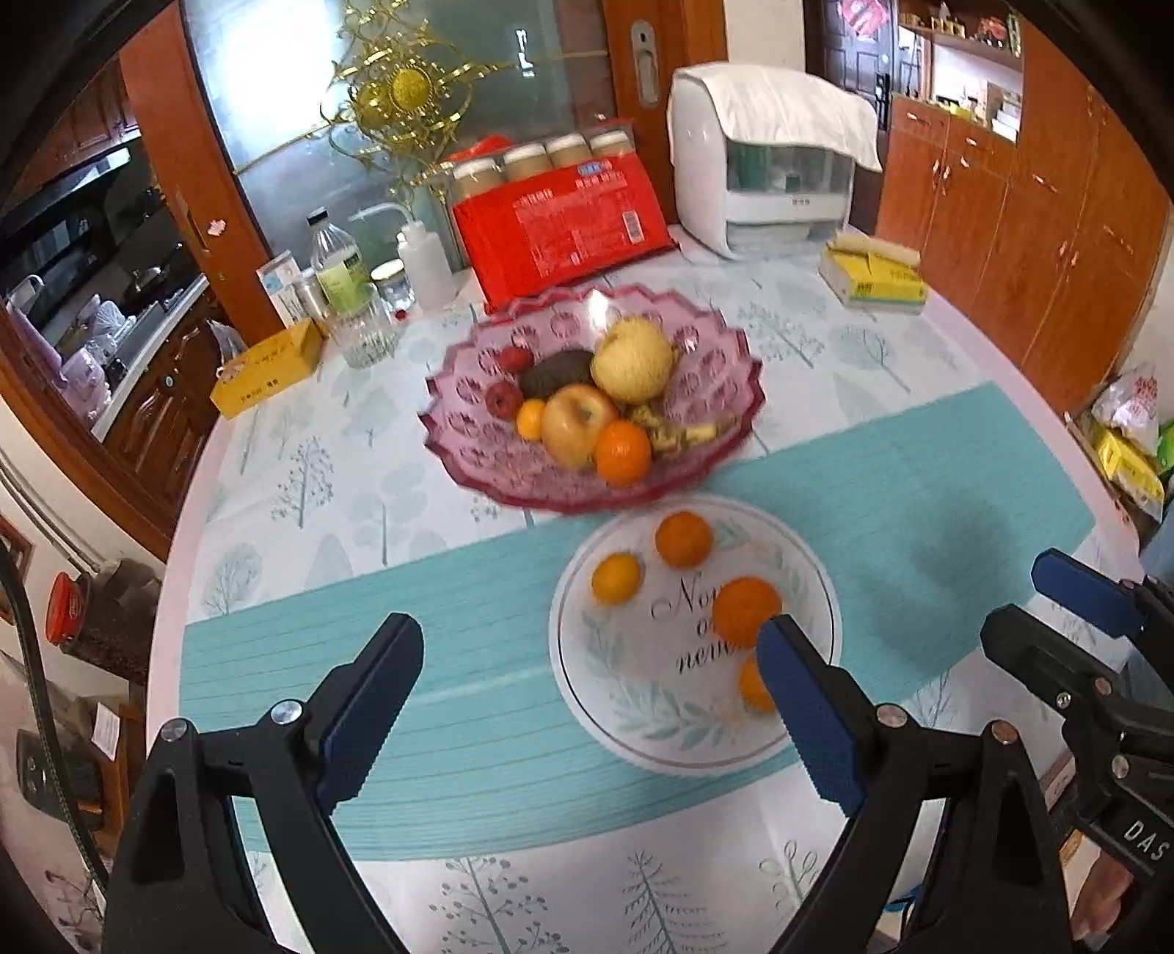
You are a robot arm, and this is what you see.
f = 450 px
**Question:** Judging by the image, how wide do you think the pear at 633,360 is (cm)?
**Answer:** 6.2 centimetres.

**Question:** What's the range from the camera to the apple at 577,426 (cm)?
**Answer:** 33.2 centimetres.

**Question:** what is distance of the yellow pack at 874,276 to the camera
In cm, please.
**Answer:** 44.0 centimetres.

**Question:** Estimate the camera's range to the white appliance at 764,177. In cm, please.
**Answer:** 45.6 centimetres.

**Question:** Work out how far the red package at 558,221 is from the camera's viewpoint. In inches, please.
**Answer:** 19.1 inches.

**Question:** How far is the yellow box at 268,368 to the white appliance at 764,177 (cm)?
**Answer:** 73.2 centimetres.

